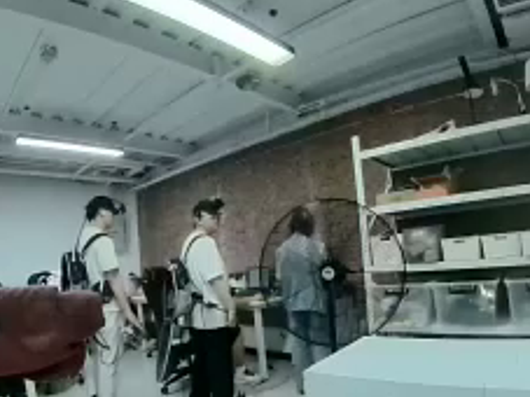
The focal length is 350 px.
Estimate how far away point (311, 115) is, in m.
3.541
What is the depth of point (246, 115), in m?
4.220
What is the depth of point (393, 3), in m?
2.252
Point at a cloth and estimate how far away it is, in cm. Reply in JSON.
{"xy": [199, 253], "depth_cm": 247.2}
